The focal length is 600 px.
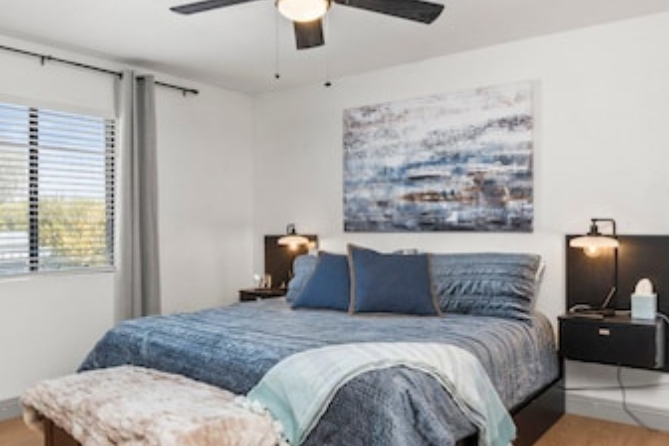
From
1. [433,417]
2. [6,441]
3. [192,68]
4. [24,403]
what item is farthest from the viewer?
[192,68]

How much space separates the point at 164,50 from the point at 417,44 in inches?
68.9

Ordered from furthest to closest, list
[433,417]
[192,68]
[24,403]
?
[192,68] > [24,403] > [433,417]

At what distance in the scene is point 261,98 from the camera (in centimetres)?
554

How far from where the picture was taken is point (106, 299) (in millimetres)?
4350

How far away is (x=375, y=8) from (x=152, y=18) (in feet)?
5.09

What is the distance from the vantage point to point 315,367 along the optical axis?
238cm

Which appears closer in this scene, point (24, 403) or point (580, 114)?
point (24, 403)

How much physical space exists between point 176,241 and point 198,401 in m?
2.65

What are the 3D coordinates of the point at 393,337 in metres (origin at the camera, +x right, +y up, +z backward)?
(0.28, -0.56, -2.93)

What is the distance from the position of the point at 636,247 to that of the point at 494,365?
4.46 feet

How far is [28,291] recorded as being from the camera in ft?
12.7

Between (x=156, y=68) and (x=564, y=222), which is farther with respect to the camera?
(x=156, y=68)

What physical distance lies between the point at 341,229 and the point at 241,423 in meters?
2.83

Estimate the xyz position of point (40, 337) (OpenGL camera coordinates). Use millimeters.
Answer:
(-1985, -774, -3937)

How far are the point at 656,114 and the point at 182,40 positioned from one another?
2967mm

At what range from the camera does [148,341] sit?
2996 mm

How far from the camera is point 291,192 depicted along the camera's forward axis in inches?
208

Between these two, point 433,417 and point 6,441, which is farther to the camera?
point 6,441

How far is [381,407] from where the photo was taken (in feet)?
7.13

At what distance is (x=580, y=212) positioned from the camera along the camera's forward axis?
3.86 m

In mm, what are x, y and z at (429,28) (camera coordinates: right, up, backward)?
(584, 1210, -3761)

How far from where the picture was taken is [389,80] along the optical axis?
4.68m
